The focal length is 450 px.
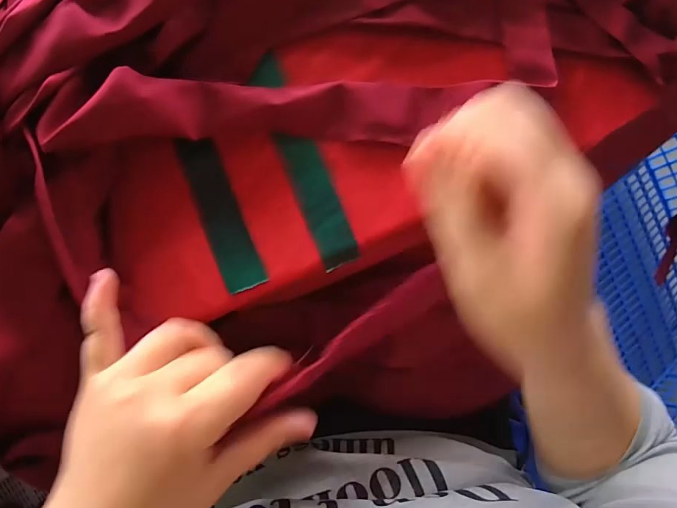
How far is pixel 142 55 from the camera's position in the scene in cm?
21.6

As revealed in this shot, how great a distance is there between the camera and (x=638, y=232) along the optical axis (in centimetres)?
114.4

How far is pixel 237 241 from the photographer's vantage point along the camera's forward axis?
0.24 meters

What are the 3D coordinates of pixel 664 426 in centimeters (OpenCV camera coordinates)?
(22.8, 11.4, 23.6)

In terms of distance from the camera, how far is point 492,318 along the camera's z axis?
0.510 feet

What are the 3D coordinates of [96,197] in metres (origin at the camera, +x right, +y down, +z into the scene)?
(-0.126, -0.032, 0.213)

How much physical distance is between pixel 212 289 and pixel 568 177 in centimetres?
18.1

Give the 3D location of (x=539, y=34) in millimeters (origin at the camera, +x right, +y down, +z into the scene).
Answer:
(154, -168, 292)

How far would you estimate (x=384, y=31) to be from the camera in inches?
10.73

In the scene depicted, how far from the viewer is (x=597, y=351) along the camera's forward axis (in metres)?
0.19

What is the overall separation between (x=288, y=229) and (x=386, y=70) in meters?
0.12

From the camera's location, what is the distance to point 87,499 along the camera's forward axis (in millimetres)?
145

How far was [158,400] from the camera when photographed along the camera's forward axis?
15.6cm

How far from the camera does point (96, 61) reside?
0.664ft

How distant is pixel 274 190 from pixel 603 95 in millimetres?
277

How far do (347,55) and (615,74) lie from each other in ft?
0.79
